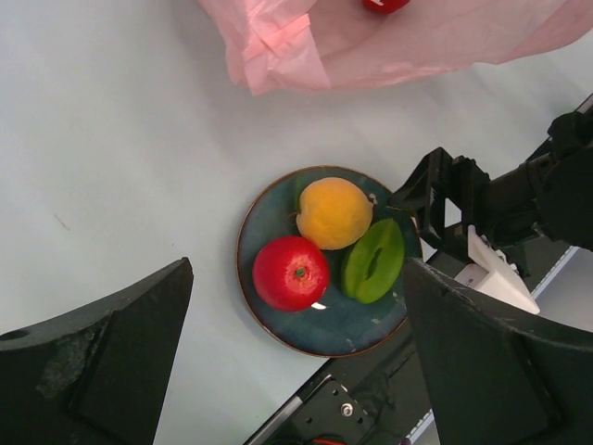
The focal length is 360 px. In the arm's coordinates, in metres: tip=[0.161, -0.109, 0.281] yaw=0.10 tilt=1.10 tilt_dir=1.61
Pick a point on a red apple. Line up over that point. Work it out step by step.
Red apple: at (291, 269)
Spot straight below the gripper: (270, 289)
Error right in the image ≈ 0.019 m
Error up in the image ≈ 0.018 m
Image right, in the arm's axes = (cos(yaw), sin(yaw)) = (cos(0.10), sin(0.10)) = (0.995, 0.100)
Image up, in the arm's axes = (-sin(yaw), cos(yaw)) = (-0.100, 0.995)
Move = error right × image right + error up × image up = 0.019 × (0.995, 0.100) + 0.018 × (-0.100, 0.995) = (0.017, 0.020) m
Target = tip + move = (0.161, -0.109) + (0.017, 0.020) = (0.178, -0.089) m
Length of the move = √(0.017² + 0.020²) = 0.026 m
Lined up before moving (within 0.02 m)? 0.026 ≥ 0.02, so no
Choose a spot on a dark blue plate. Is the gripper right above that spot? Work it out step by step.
Dark blue plate: at (346, 328)
Spot straight below the gripper: (270, 289)
Error right in the image ≈ 0.088 m
Error up in the image ≈ -0.041 m
Image right, in the arm's axes = (cos(yaw), sin(yaw)) = (cos(0.10), sin(0.10)) = (0.995, 0.100)
Image up, in the arm's axes = (-sin(yaw), cos(yaw)) = (-0.100, 0.995)
Move = error right × image right + error up × image up = 0.088 × (0.995, 0.100) + (-0.041) × (-0.100, 0.995) = (0.092, -0.032) m
Target = tip + move = (0.161, -0.109) + (0.092, -0.032) = (0.253, -0.141) m
Length of the move = √(0.092² + (-0.032)²) = 0.097 m
Lined up (within 0.02 m)? 0.097 ≥ 0.02, so no
